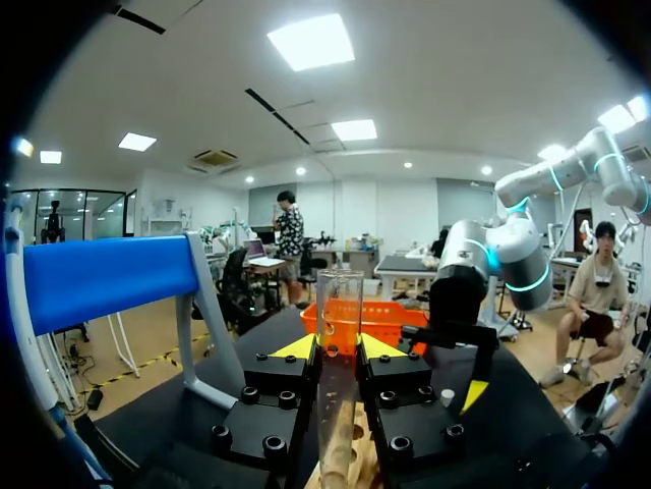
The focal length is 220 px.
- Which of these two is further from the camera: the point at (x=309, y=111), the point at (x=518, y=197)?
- The point at (x=309, y=111)
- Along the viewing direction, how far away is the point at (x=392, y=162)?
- 4.03 meters
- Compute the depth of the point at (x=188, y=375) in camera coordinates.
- 0.26 meters
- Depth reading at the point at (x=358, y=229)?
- 5.28 meters
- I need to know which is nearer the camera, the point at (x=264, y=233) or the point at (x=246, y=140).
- The point at (x=246, y=140)
